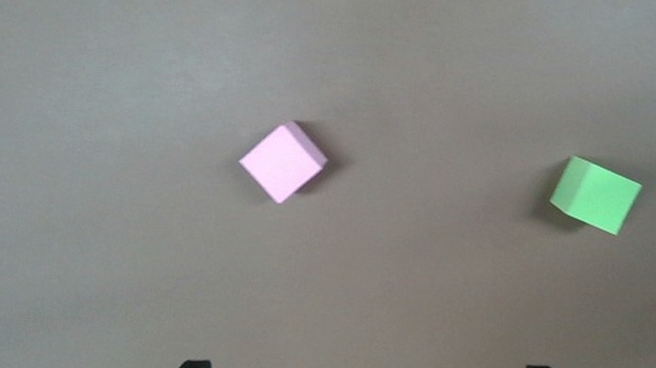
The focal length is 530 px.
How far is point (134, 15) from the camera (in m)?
0.567
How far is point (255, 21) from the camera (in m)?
0.572
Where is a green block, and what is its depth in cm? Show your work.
Position in the image: (593, 194)
Endpoints: (560, 180), (629, 210)
Span in pixels = sqrt((629 - 560)^2 + (210 - 180)^2) = 75 px
Real span ≈ 8.1 cm
Distance = focal length * real span / span in pixels = 530 * 8.1 / 75 = 57.2 cm
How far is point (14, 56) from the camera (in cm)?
57.2
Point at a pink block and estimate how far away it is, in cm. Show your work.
Position in the image: (284, 160)
Endpoints: (265, 139), (303, 184)
Span in pixels = sqrt((303 - 265)^2 + (184 - 139)^2) = 59 px
Real span ≈ 5.9 cm
Distance = focal length * real span / span in pixels = 530 * 5.9 / 59 = 53.0 cm
